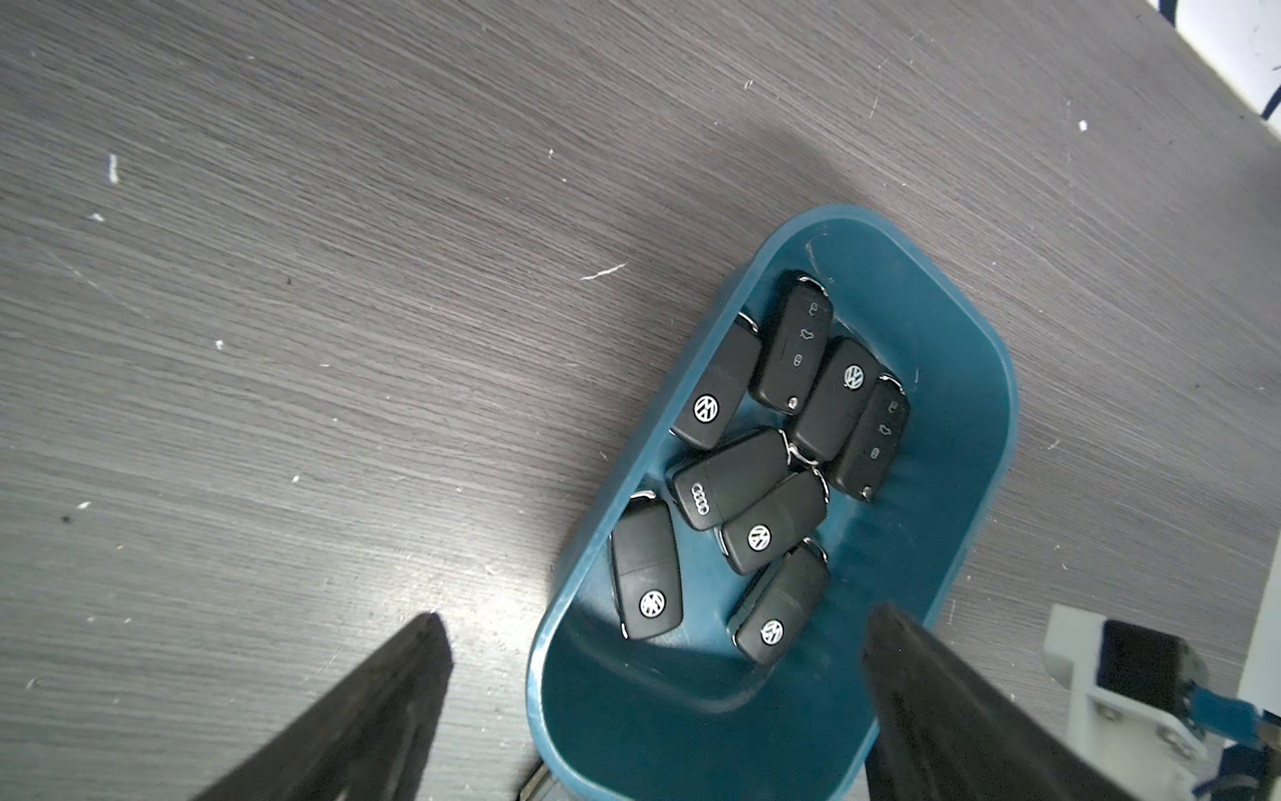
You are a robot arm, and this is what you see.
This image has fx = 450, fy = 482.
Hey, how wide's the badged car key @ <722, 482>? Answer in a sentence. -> My estimate is 3.1cm.
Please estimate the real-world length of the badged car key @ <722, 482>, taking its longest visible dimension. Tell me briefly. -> Best guess, 6.4cm.
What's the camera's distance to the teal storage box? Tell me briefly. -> Somewhere near 22.4cm.
